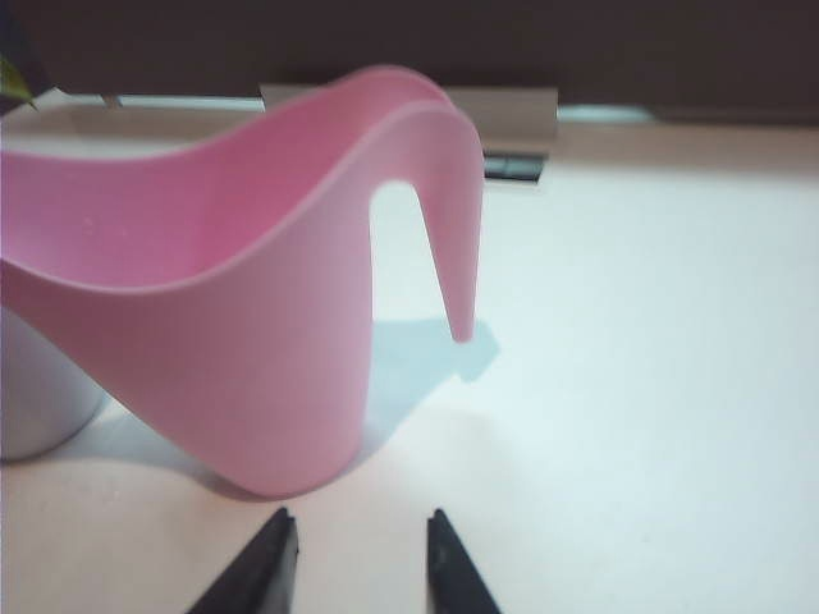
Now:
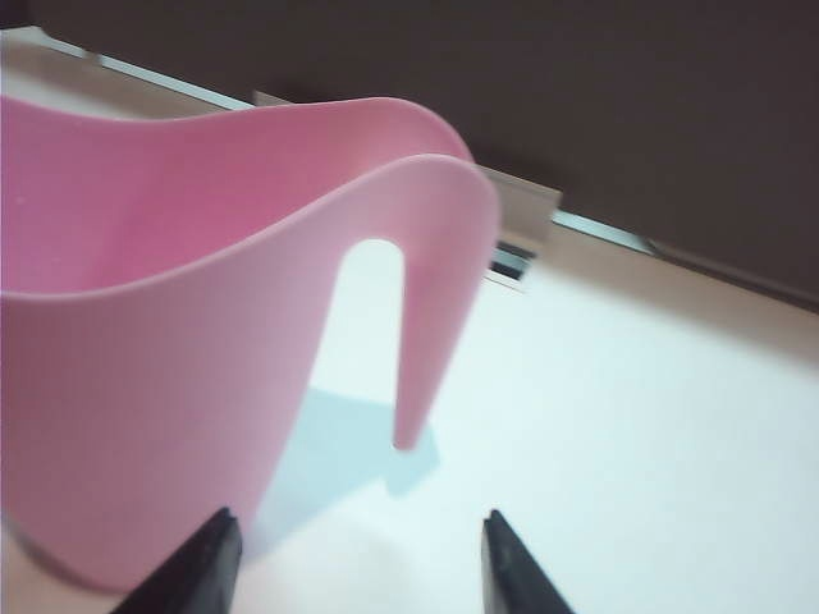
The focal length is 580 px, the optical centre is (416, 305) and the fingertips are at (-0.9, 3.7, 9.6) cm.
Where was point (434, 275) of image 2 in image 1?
[442, 197]
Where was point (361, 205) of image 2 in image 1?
[371, 161]
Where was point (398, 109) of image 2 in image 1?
[382, 79]
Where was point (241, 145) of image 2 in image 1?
[271, 144]
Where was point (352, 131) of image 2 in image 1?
[351, 106]
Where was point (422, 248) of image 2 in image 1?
[428, 181]
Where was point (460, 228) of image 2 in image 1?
[451, 156]
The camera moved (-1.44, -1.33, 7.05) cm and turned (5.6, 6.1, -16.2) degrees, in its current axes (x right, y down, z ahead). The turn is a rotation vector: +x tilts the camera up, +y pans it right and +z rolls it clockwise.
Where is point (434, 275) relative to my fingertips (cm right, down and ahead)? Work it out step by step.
In image 1: (442, 197)
Lens distortion: small
With the camera's turn undone = (442, 197) rotated by (-5.6, -6.1, 16.2) degrees = (402, 257)
Shift in x = 402 - 434 = -32 px
Pixels from centre = 402 - 416 = -14 px
Depth = (focal length × move right - pixels from centre × move ahead) / shift = (580 × (-1.44) - (-14) × 7.05) / (-32) = (-835.2 - (-98.7)) / (-32) = -736.5 / (-32) = 23.0 cm
Right of the camera = (x - centre x) × depth / focal length = (434 - 416) × 23.0 / 580 = 0.7 cm
Down from the camera = (y - centre y) × depth / focal length = (275 - 305) × 23.0 / 580 = -1.2 cm
Offset = (right, down, depth) - fingertips = (0.7, -1.2, 23.0) - (-0.9, 3.7, 9.6) = (1.6, -4.9, 13.4) cm
Between the fingers? no
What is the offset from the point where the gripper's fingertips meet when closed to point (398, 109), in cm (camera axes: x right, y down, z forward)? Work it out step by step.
In image 1: (382, 79)
Lens distortion: small
With the camera's turn undone = (382, 79) rotated by (-5.6, -6.1, 16.2) degrees = (378, 131)
Shift in y = 131 - 109 = 22 px
Pixels from centre = 131 - 305 = -174 px
Depth = (focal length × move down - pixels from centre × move ahead) / shift = (580 × (-1.33) - (-174) × 7.05) / 22 = (-771.4 - (-1226.7)) / 22 = 455.3 / 22 = 20.7 cm
Right of the camera = (x - centre x) × depth / focal length = (398 - 416) × 20.7 / 580 = -0.6 cm
Down from the camera = (y - centre y) × depth / focal length = (109 - 305) × 20.7 / 580 = -7.0 cm
Offset = (right, down, depth) - fingertips = (-0.6, -7.0, 20.7) - (-0.9, 3.7, 9.6) = (0.3, -10.7, 11.1) cm
Between the fingers? no
